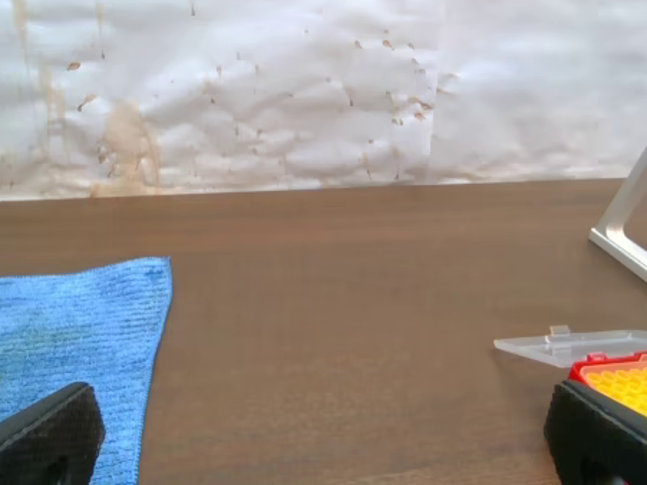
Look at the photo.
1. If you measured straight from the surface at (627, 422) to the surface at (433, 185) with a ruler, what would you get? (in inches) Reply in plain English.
Straight-line distance, the surface at (627, 422) to the surface at (433, 185): 23.6 inches.
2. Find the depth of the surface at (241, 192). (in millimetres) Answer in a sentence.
Along the camera's viewing axis, the surface at (241, 192) is 604 millimetres out.
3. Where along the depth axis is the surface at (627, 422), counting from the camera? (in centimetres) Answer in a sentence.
The distance from the camera to the surface at (627, 422) is 7.5 centimetres.
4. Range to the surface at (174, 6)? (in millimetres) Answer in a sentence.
The surface at (174, 6) sits 512 millimetres from the camera.
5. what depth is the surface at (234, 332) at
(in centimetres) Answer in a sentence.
From the viewpoint of this photo, the surface at (234, 332) is 37.2 centimetres away.
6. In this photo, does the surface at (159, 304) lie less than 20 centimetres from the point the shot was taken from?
No.
